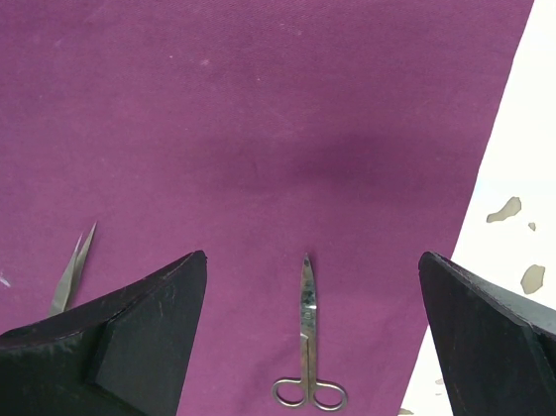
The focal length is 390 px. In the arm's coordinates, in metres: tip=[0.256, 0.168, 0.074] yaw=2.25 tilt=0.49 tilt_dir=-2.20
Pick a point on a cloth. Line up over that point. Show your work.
Cloth: at (261, 119)
Going straight down, the gripper lands at: (330, 201)
Gap right in the picture ~ -0.034 m
Gap up in the picture ~ 0.042 m
Picture right, in the arm's axes = (cos(yaw), sin(yaw)) = (cos(2.25), sin(2.25)) = (-0.628, 0.778)
Picture up, in the arm's axes = (-sin(yaw), cos(yaw)) = (-0.778, -0.628)
Move = gap right * picture right + gap up * picture up = -0.034 * (-0.628, 0.778) + 0.042 * (-0.778, -0.628) = (-0.011, -0.053) m
New position = tip + move = (0.256, 0.168) + (-0.011, -0.053) = (0.245, 0.115) m
Distance to move = sqrt((-0.011)**2 + (-0.053)**2) = 0.054 m
Lined up to begin with (within 0.02 m)? 0.054 >= 0.02, so no
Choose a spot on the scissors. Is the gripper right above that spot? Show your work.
Scissors: at (309, 384)
Going straight down, the gripper lands at: (330, 201)
Gap right in the picture ~ -0.013 m
Gap up in the picture ~ -0.141 m
Picture right, in the arm's axes = (cos(yaw), sin(yaw)) = (cos(2.25), sin(2.25)) = (-0.628, 0.778)
Picture up, in the arm's axes = (-sin(yaw), cos(yaw)) = (-0.778, -0.628)
Move = gap right * picture right + gap up * picture up = -0.013 * (-0.628, 0.778) + (-0.141) * (-0.778, -0.628) = (0.118, 0.078) m
New position = tip + move = (0.256, 0.168) + (0.118, 0.078) = (0.374, 0.246) m
Distance to move = sqrt(0.118**2 + 0.078**2) = 0.141 m
Lined up (within 0.02 m)? 0.141 >= 0.02, so no
